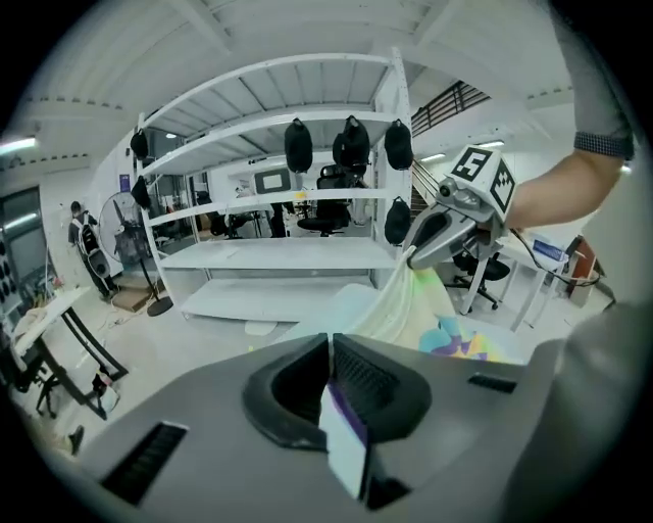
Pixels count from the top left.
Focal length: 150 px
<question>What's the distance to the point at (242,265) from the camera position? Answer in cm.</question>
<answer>93.9 centimeters or so.</answer>
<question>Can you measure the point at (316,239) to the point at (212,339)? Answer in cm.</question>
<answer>Roughly 128.2 centimeters in a straight line.</answer>
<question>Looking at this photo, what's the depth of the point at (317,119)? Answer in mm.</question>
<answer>Roughly 611 millimeters from the viewpoint.</answer>
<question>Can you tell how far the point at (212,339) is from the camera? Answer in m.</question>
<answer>1.041 meters, roughly.</answer>
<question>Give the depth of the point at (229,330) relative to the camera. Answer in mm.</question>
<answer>About 1153 millimeters.</answer>
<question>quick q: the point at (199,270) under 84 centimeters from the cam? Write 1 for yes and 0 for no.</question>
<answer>0</answer>
